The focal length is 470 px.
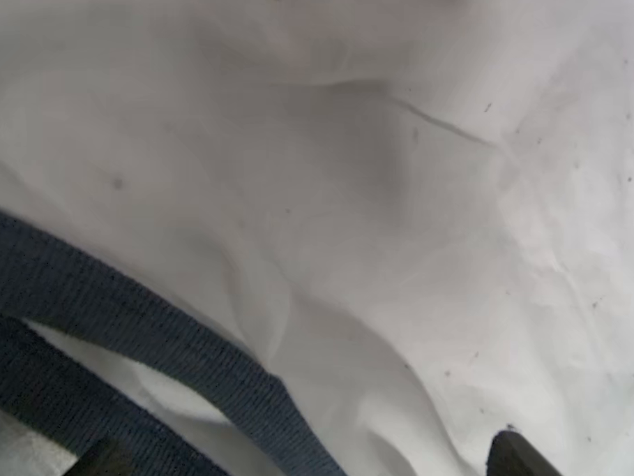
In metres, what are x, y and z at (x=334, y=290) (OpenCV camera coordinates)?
(0.005, 0.013, 0.133)

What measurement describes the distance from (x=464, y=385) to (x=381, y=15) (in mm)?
116

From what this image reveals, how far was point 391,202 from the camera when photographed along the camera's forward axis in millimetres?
133

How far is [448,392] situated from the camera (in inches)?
6.39

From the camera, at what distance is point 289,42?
10.9 cm

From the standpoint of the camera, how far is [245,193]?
0.114 m

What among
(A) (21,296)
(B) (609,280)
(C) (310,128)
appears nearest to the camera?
(A) (21,296)

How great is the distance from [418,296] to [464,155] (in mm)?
42

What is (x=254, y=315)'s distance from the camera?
0.124 metres

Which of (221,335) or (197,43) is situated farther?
(221,335)

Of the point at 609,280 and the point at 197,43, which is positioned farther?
the point at 609,280

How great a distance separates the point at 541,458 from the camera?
8.6 centimetres

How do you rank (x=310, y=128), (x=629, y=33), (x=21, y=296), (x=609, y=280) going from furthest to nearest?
(x=609, y=280) → (x=629, y=33) → (x=310, y=128) → (x=21, y=296)

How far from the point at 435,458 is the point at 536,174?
0.097 m

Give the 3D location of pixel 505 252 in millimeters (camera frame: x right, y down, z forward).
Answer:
(62, 4, 156)

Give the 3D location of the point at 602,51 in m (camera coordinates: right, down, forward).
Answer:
(0.094, -0.058, 0.153)

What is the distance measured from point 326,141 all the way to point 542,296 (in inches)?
3.98

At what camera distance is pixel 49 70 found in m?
0.090

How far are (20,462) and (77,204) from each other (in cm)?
5.7

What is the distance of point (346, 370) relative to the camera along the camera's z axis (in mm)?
142

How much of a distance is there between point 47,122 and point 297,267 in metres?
0.066

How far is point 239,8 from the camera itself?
0.102m

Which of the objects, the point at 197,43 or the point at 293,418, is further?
the point at 293,418
